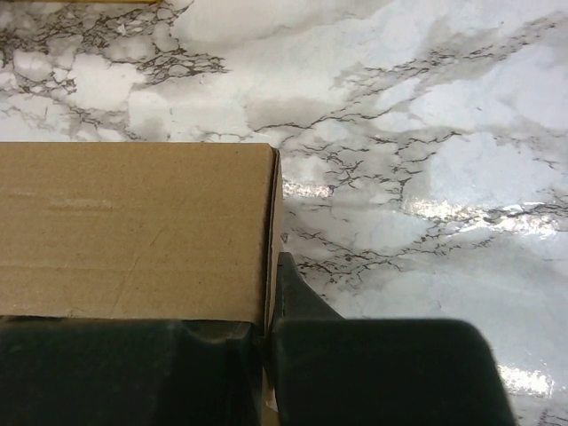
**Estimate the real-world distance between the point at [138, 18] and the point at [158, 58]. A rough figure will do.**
It comes to 4 centimeters.

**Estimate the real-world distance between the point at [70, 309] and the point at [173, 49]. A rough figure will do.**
It comes to 22 centimeters.

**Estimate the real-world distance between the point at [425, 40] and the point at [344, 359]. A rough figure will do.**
It comes to 22 centimeters.

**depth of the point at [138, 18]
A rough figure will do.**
25 centimeters from the camera.

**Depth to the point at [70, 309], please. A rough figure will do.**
Maybe 8 centimeters.

